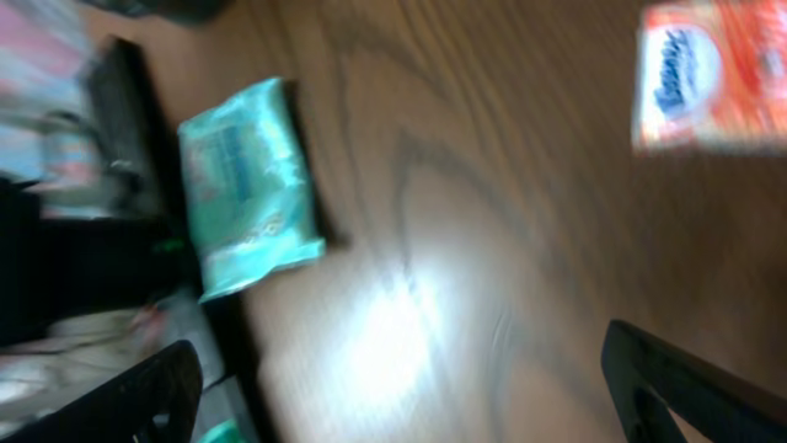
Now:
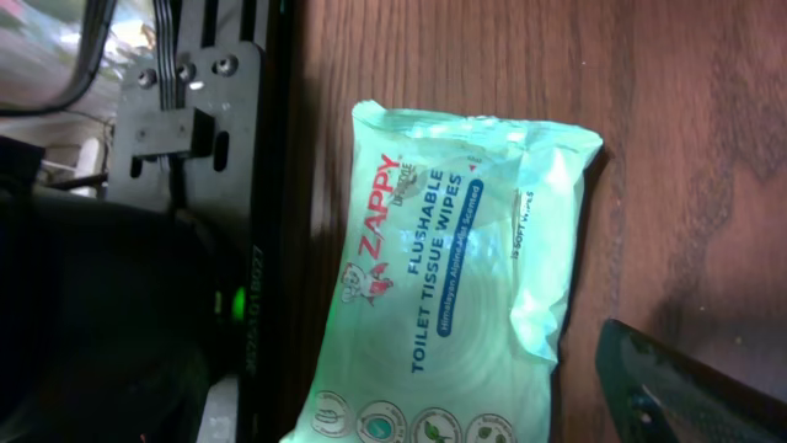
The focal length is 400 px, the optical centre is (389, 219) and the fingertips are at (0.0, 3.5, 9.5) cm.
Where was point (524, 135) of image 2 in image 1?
[243, 98]
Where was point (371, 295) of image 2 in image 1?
[208, 198]
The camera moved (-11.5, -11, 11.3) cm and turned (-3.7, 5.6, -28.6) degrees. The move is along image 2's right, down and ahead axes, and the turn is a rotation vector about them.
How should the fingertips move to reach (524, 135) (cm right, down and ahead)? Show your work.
Match in image 1: (243, 98)
Lens distortion: small
With the camera's turn undone = (243, 98) rotated by (3.7, -5.6, 28.6) degrees = (282, -3)
Disparity in x = 282 - 524 = -242 px
Pixels from centre = 282 - 389 = -107 px
Depth = (focal length × move right - pixels from centre × move ahead) / disparity = (400 × (-11.5) - (-107) × 11.3) / (-242) = (-4600 - (-1209.1)) / (-242) = -3390.9 / (-242) = 14.0 cm
Right of the camera = (x - centre x) × depth / focal length = (524 - 389) × 14.0 / 400 = 4.7 cm
Down from the camera = (y - centre y) × depth / focal length = (135 - 219) × 14.0 / 400 = -2.9 cm
From the fingertips = (right, down, depth) - fingertips = (4.7, -2.9, 14.0) - (0.0, 3.5, 9.5) = (4.7, -6.4, 4.5) cm
Between the fingers? no
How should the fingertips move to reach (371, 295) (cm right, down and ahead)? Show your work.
Match in image 1: (208, 198)
Lens distortion: small
With the camera's turn undone = (208, 198) rotated by (3.7, -5.6, 28.6) degrees = (199, 72)
Disparity in y = 72 - 295 = -223 px
Pixels from centre = 72 - 219 = -147 px
Depth = (focal length × move down - pixels from centre × move ahead) / disparity = (400 × (-11) - (-147) × 11.3) / (-223) = (-4400 - (-1661.1)) / (-223) = -2738.9 / (-223) = 12.3 cm
Right of the camera = (x - centre x) × depth / focal length = (371 - 389) × 12.3 / 400 = -0.6 cm
Down from the camera = (y - centre y) × depth / focal length = (295 - 219) × 12.3 / 400 = 2.3 cm
From the fingertips = (right, down, depth) - fingertips = (-0.6, 2.3, 12.3) - (0.0, 3.5, 9.5) = (-0.6, -1.2, 2.8) cm
Between the fingers? no
